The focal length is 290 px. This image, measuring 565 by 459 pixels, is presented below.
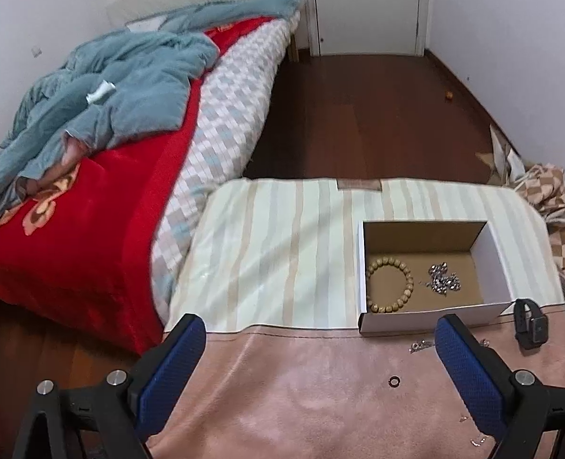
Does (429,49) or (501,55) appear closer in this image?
(501,55)

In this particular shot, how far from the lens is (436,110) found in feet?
4.57

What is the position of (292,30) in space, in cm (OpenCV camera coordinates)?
(2.4, -111.4, 136.2)

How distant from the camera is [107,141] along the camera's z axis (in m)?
0.64

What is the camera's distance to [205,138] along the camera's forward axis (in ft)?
2.00

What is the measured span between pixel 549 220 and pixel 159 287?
3.192ft

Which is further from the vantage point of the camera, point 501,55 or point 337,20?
point 337,20

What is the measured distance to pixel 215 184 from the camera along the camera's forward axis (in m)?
0.55

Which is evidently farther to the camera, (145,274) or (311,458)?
(145,274)

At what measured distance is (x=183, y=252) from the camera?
45.0 centimetres

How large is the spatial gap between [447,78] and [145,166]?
2011 mm

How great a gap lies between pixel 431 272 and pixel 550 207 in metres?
0.61

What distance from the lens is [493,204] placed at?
0.41 m

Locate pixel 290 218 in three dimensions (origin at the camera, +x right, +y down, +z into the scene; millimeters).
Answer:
(12, -17, 457)

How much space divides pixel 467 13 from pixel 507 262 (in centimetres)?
169.5

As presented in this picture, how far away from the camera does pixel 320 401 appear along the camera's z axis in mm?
293

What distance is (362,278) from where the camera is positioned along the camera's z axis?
0.30 metres

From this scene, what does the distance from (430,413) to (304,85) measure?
6.123ft

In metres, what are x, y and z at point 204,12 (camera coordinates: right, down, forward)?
(-0.557, -1.397, 1.470)

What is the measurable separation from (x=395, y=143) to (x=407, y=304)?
110.1 cm

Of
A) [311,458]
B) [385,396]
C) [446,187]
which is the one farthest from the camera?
[446,187]

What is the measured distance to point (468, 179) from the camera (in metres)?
1.06

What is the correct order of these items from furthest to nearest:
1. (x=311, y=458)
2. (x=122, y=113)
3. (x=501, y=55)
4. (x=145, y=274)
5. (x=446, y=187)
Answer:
(x=501, y=55) → (x=122, y=113) → (x=446, y=187) → (x=145, y=274) → (x=311, y=458)
